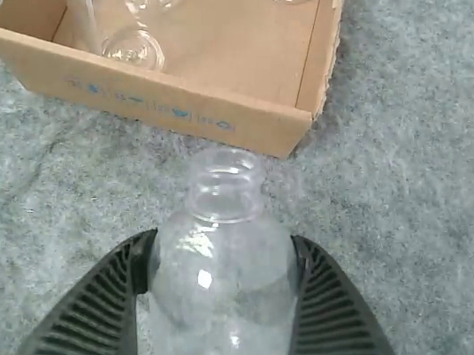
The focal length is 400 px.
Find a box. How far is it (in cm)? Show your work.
Location: (154, 115)
Edge pixels: (4, 63), (333, 63)
Apparent size = 333 - 4 = 329 px
Physical size: about 16.3 cm
Depth = focal length * physical size / apparent size = 400 * 16.3 / 329 = 19.8 cm
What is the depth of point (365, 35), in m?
0.245
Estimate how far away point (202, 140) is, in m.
0.223
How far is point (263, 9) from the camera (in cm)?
24.9
